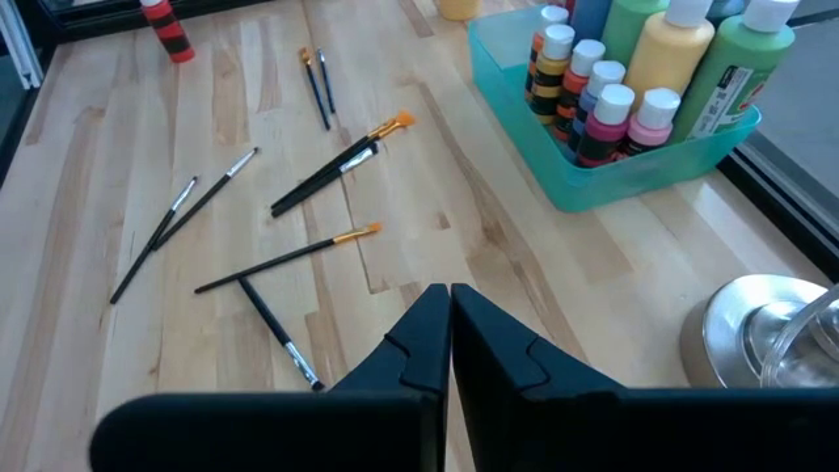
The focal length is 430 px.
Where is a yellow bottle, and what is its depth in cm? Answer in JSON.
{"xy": [677, 34], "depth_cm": 31.6}
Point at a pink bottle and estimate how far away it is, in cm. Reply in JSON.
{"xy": [650, 122], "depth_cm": 33.3}
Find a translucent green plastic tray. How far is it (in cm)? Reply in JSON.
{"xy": [581, 189], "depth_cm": 36.2}
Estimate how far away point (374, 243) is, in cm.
38.8
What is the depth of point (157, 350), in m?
0.340
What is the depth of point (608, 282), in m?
0.351
